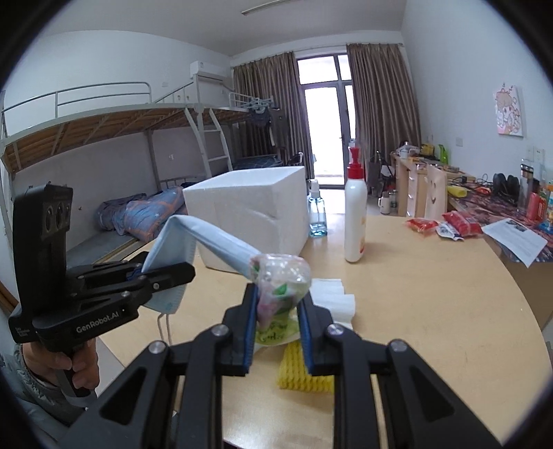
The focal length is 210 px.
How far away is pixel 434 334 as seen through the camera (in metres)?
0.19

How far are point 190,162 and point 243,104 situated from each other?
1230 mm

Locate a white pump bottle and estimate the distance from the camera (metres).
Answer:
(355, 221), 0.334 metres

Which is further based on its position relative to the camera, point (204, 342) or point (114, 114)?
point (114, 114)

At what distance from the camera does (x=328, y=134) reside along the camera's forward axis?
344.9 cm

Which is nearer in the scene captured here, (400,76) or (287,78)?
(400,76)

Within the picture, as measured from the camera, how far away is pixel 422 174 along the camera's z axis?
1.28 m

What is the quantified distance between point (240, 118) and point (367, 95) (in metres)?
2.15

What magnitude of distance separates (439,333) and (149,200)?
1.92 metres

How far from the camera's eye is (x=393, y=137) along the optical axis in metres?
2.83

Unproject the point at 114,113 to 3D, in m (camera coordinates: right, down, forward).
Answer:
(-1.202, -0.904, 1.018)

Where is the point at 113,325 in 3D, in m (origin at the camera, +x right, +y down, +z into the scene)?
(-0.102, 0.056, 0.093)

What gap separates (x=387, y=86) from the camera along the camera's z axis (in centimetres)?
247.5

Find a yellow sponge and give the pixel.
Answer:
[301,373]

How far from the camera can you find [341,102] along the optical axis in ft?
10.05

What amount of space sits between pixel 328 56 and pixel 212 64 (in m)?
2.09

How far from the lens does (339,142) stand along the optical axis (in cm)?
344.0

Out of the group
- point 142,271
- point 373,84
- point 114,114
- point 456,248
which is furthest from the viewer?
point 373,84

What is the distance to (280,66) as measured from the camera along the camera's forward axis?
9.820 ft
